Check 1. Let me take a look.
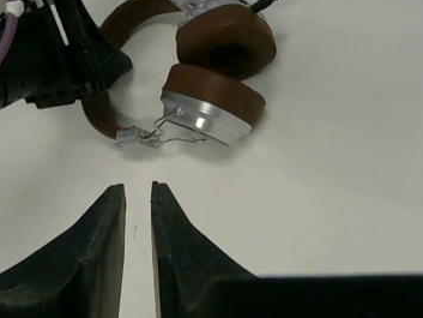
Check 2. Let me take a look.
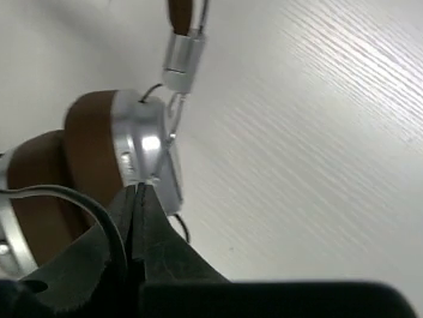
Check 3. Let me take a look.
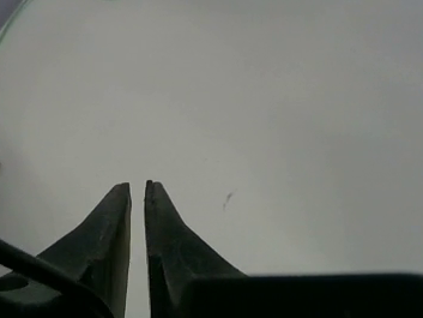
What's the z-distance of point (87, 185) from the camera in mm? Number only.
399
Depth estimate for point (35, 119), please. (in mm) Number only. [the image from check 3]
472
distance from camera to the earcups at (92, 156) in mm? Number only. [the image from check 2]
207
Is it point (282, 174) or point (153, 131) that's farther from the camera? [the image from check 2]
point (282, 174)
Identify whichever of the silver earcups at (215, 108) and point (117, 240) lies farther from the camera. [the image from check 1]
silver earcups at (215, 108)
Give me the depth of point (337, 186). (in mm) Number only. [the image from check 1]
355
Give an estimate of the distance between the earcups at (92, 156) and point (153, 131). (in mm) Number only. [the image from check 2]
30
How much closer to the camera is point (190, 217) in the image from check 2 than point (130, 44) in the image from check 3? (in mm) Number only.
67
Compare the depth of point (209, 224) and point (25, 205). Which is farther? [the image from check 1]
point (25, 205)
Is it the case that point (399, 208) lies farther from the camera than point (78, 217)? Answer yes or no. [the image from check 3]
yes
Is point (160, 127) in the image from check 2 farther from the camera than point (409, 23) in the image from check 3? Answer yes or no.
no
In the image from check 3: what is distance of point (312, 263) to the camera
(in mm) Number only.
287
